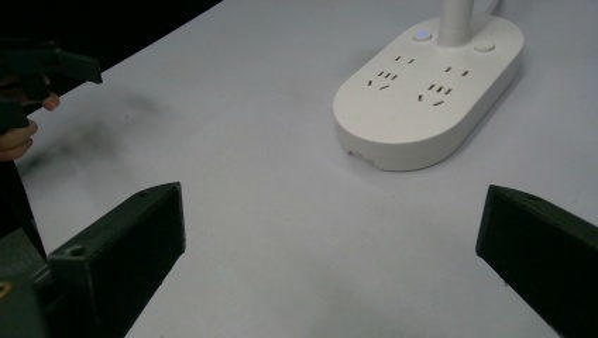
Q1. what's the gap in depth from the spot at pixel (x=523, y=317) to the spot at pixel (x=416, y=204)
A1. 53 millimeters

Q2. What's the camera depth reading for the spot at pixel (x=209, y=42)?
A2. 463 millimeters

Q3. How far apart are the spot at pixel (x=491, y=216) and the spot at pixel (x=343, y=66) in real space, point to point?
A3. 267 millimeters

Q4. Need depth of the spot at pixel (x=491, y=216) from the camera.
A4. 87 millimeters

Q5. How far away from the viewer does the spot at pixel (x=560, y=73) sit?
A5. 239 millimeters

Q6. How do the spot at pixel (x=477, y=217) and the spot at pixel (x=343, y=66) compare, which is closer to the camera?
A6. the spot at pixel (x=477, y=217)

